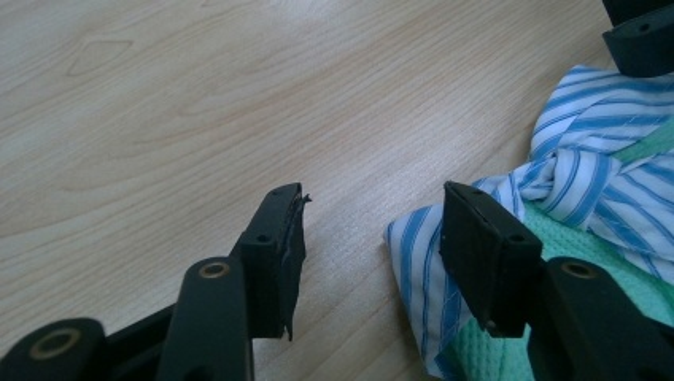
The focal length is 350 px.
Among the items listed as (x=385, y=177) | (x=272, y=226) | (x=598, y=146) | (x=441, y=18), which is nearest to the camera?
(x=272, y=226)

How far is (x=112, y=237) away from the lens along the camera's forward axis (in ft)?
0.411

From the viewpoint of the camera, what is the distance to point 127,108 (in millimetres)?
144

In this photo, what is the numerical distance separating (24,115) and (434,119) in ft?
0.563

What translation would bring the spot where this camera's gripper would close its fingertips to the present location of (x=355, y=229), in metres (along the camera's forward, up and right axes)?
(0.016, -0.008, -0.003)

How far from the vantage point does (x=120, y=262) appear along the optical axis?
0.401ft

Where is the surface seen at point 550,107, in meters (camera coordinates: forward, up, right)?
(0.120, 0.029, 0.076)

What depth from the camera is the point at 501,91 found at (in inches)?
5.95

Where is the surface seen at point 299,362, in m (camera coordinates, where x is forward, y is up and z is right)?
(0.112, -0.057, -0.012)

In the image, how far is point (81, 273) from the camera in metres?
0.121

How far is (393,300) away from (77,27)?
18.5 cm

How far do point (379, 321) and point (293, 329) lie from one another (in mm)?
29

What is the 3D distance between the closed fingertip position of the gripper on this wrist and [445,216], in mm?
28

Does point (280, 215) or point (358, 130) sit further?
point (358, 130)

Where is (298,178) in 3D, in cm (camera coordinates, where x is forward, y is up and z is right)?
(13.5, 0.4, -1.5)

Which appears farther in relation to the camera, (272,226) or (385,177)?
(385,177)

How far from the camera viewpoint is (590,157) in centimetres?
10.3

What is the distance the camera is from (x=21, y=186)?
0.431 ft

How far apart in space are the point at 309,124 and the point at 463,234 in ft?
0.273

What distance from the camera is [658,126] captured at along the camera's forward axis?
10.3cm

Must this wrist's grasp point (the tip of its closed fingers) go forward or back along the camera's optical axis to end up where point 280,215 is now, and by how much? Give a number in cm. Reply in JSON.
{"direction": "back", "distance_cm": 3.2}

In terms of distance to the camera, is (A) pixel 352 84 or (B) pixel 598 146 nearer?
(B) pixel 598 146

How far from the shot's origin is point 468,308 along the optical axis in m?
0.086

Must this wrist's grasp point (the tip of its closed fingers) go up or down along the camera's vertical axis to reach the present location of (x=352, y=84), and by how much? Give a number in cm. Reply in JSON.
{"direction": "up", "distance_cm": 5.3}

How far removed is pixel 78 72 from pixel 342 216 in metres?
0.133

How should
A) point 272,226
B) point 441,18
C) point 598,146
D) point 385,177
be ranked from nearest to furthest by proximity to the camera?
point 272,226
point 598,146
point 385,177
point 441,18

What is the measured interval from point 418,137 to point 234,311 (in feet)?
0.358
